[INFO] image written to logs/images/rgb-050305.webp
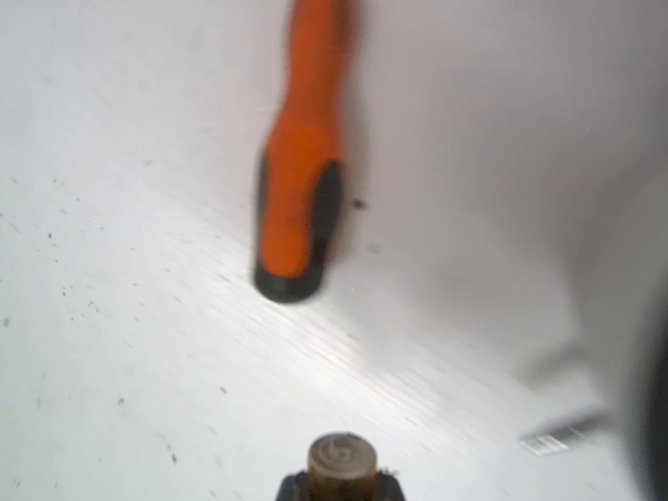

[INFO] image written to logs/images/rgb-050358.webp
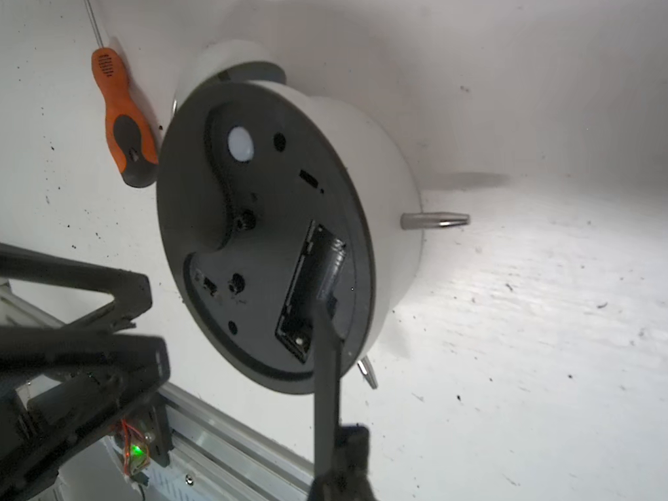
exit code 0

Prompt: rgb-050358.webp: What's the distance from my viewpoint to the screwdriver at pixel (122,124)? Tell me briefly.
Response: 26.9 cm, roughly.

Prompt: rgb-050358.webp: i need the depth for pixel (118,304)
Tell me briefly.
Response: That's 15.4 cm.

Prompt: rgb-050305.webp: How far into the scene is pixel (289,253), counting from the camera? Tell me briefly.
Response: Its depth is about 12.3 cm.

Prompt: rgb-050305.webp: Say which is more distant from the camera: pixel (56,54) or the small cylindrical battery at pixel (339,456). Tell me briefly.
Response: It would be pixel (56,54).

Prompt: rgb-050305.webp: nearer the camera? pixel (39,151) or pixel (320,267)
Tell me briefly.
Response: I'd say pixel (320,267).

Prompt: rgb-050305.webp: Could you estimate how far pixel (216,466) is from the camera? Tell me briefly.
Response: Approximately 17.1 cm.

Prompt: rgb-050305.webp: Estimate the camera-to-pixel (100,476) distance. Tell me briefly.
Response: I'd say 18.0 cm.

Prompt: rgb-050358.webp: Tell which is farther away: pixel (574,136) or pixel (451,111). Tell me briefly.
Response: Farther: pixel (451,111)

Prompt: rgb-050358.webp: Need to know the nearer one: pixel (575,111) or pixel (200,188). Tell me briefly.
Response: I'd say pixel (575,111).

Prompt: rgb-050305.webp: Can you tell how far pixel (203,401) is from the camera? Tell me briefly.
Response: Around 16.5 cm.

